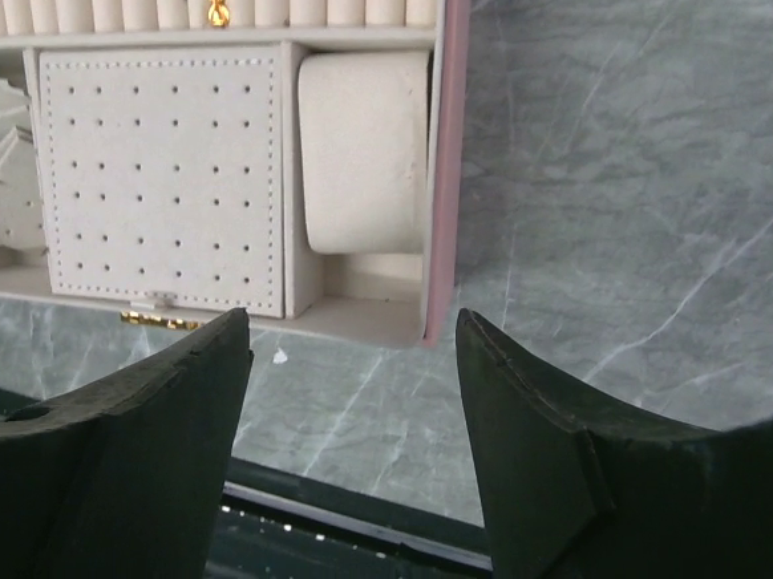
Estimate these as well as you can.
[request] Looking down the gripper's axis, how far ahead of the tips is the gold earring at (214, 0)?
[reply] Along the tool axis, the gold earring at (214, 0) sits beyond the tool tip by 10.6 centimeters.
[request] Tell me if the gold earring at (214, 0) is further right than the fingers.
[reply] no
